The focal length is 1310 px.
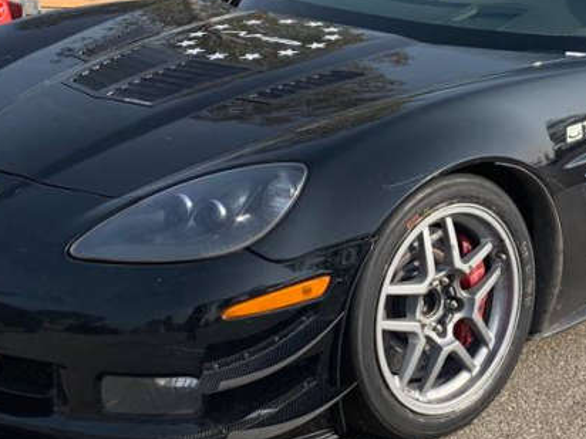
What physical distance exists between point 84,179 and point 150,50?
878mm

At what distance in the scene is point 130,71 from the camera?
147 inches

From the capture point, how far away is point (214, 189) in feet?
10.0

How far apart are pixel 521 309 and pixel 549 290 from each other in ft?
0.48

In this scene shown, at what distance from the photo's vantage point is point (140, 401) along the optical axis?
2.93 m

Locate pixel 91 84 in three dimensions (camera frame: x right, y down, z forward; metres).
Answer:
(-0.56, -0.38, 3.68)

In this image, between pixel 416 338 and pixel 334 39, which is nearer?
pixel 416 338

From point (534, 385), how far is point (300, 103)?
1067 mm

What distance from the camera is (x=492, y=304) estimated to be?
347 cm

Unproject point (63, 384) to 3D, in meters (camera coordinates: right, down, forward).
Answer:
(-0.50, 0.36, 2.94)

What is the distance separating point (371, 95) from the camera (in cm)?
342

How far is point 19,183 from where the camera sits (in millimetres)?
3195

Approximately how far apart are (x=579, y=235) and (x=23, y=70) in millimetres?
1666

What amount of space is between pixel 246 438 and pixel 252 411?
0.06 m

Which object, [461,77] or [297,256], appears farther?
[461,77]

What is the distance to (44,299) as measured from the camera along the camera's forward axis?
2.91 metres

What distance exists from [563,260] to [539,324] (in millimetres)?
204

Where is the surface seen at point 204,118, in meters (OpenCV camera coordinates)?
(-0.23, -0.26, 3.36)

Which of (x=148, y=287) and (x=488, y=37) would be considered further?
(x=488, y=37)

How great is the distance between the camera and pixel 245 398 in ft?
9.76

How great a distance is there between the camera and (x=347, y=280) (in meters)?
3.01
